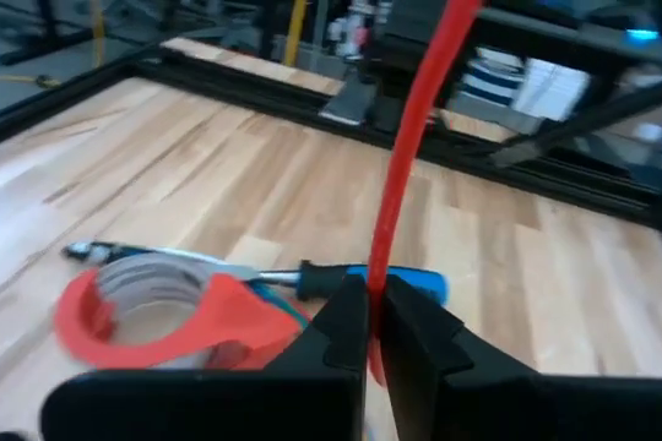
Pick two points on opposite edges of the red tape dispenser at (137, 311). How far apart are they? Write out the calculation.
True size ~ 12.3 cm
Opposite edges: (57, 311), (283, 311)
Apparent size = 283 - 57 = 226 px
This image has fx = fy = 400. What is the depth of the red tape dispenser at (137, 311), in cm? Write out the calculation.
Distance = focal length * true size / apparent size = 400 * 12.3 / 226 = 21.8 cm
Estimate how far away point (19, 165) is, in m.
0.378
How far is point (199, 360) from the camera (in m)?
0.218
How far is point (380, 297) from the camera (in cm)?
9.0
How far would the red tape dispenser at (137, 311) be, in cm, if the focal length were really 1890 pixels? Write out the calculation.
Distance = focal length * true size / apparent size = 1890 * 12.3 / 226 = 102.9 cm
